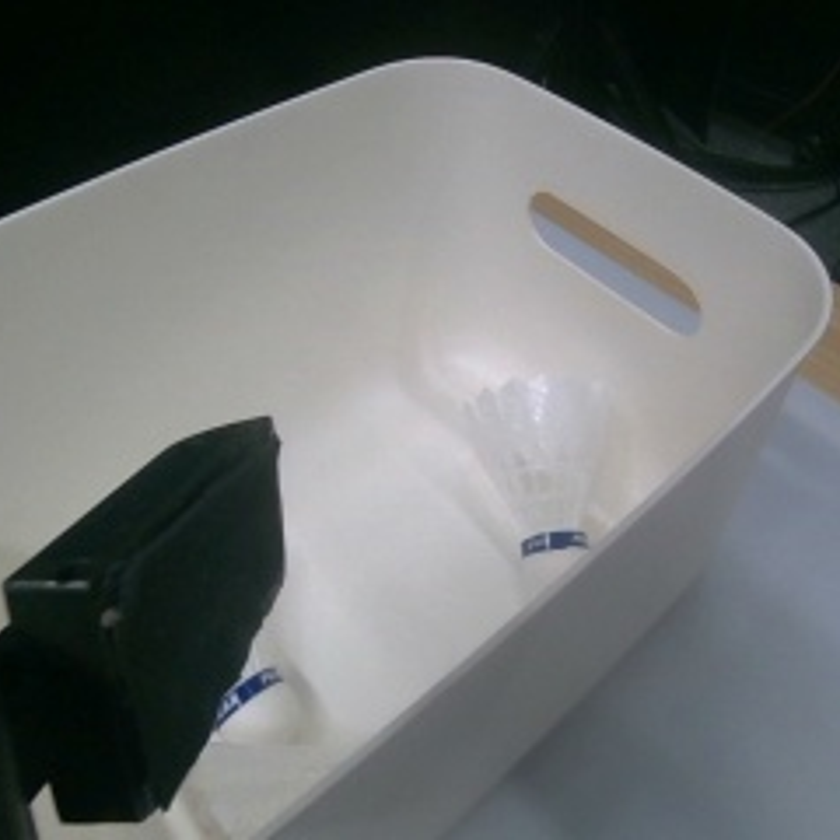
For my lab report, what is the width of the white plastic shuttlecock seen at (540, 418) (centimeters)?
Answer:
Roughly 4.9 cm.
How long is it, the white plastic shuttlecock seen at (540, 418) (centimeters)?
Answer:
Roughly 7.5 cm.
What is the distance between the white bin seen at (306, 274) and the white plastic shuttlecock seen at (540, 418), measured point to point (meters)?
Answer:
Roughly 0.118 m.
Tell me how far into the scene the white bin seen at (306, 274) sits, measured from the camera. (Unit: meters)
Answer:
Roughly 0.302 m.
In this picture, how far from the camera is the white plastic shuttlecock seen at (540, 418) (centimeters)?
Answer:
Roughly 34.6 cm.
